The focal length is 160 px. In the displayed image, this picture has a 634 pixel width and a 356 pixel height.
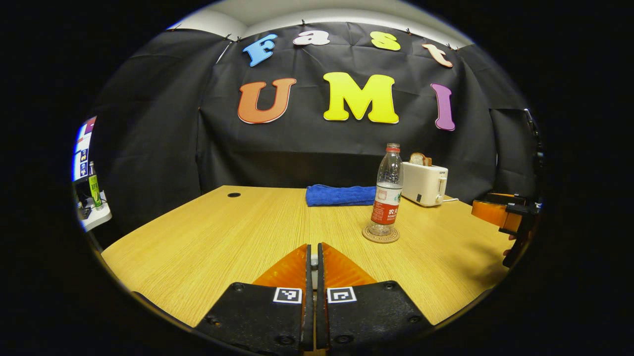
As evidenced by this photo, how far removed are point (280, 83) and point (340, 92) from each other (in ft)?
1.059

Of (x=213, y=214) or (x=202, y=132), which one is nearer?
(x=213, y=214)

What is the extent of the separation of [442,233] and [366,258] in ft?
0.747

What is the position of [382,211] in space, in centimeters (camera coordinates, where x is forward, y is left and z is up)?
(30.4, -14.0, -6.9)

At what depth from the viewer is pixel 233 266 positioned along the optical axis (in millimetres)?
199

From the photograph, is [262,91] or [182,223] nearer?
[182,223]

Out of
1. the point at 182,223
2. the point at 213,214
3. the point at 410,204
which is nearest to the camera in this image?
the point at 182,223

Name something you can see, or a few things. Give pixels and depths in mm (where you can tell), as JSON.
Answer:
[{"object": "round coaster", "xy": [382, 239], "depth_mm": 295}, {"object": "folded blue cloth", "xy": [339, 195], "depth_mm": 558}, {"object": "white toaster", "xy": [425, 184], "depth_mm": 442}, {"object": "wooden table", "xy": [223, 237], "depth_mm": 281}, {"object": "clear water bottle", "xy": [389, 190]}, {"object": "green bottle", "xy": [92, 190]}]

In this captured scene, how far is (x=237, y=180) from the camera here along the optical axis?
2.504 feet

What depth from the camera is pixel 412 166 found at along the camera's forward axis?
51.4 centimetres

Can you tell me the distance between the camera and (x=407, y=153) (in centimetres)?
63.3

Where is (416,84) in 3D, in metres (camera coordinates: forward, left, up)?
(0.538, -0.526, 0.578)

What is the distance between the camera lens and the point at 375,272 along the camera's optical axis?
19.9 centimetres

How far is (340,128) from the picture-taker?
660 millimetres

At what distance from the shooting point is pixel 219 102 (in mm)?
663

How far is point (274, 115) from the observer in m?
0.687

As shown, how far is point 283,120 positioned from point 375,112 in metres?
0.427

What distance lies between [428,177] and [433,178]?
0.062 feet
